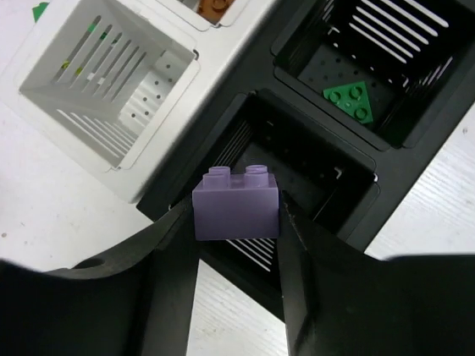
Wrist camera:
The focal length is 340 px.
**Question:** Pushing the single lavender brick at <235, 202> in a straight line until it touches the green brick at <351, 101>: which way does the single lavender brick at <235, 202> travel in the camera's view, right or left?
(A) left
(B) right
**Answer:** (B)

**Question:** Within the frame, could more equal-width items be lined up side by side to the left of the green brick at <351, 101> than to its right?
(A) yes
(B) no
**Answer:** (A)

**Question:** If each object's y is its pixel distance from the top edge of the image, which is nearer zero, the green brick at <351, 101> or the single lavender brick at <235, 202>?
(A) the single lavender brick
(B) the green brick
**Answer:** (B)

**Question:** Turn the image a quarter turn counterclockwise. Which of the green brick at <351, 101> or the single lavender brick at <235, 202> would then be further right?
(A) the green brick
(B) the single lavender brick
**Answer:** (B)

